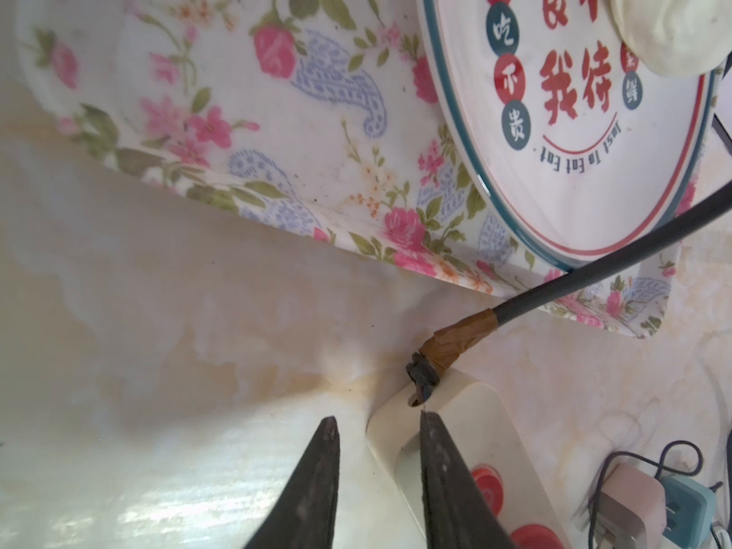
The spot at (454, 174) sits 12.1 centimetres from the camera.
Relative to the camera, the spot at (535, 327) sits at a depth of 16.3 centimetres.
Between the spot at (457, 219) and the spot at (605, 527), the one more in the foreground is the spot at (457, 219).
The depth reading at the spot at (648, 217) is 15.6 centimetres.
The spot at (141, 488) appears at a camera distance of 9.1 centimetres.
